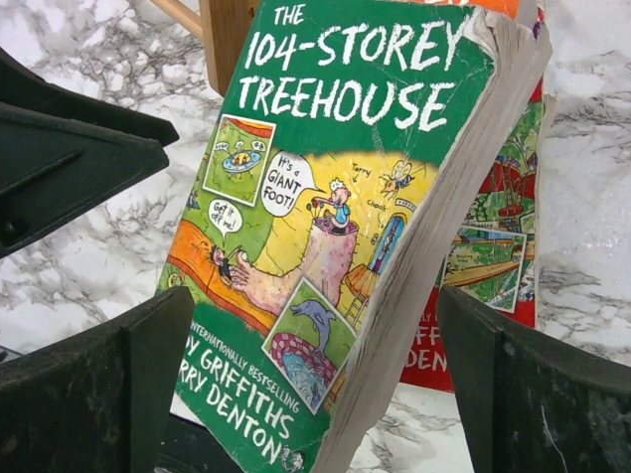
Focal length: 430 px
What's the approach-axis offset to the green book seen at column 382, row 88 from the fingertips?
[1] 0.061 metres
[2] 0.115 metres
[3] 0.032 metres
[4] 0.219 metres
1
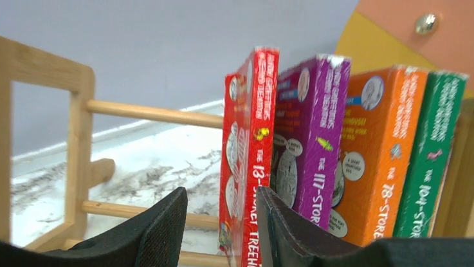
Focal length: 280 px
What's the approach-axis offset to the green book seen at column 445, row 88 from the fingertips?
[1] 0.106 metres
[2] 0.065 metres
2
